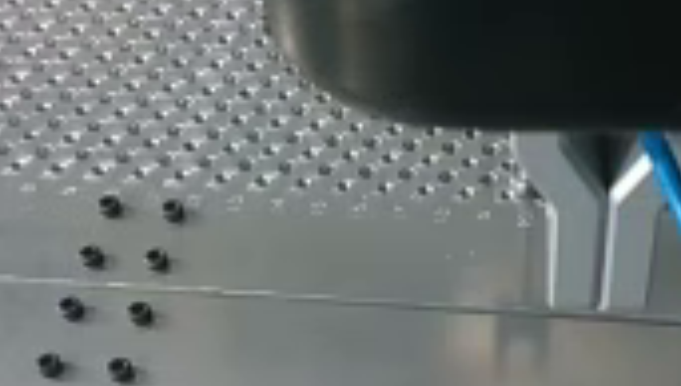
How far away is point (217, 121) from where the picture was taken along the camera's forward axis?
24.91 inches

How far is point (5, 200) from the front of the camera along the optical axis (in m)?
0.607

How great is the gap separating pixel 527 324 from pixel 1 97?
0.996 ft

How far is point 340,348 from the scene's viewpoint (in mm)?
532

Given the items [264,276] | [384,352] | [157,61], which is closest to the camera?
[384,352]

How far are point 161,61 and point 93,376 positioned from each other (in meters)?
0.199

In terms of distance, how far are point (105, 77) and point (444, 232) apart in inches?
8.22

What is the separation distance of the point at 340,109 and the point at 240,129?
0.169 feet

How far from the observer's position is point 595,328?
1.729 ft

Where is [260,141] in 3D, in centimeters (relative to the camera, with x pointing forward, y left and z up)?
(62.1, 3.9, 2.6)

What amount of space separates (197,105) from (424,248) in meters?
0.153

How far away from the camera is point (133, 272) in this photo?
1.874 ft

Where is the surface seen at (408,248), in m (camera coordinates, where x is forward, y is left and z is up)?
(0.567, -0.031, -0.026)

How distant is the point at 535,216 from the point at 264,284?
0.431 ft

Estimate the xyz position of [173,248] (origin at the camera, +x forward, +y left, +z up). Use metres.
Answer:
(0.579, 0.077, -0.026)

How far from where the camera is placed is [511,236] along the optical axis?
1.858 feet

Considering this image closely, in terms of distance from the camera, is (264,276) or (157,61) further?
(157,61)

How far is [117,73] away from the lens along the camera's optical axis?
66.3 centimetres

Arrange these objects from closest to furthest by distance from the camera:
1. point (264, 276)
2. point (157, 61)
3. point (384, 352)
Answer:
point (384, 352) < point (264, 276) < point (157, 61)

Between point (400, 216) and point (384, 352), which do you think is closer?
point (384, 352)

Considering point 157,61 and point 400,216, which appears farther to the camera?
point 157,61

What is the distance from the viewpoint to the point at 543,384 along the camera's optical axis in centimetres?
51.0

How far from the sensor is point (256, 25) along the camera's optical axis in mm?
681
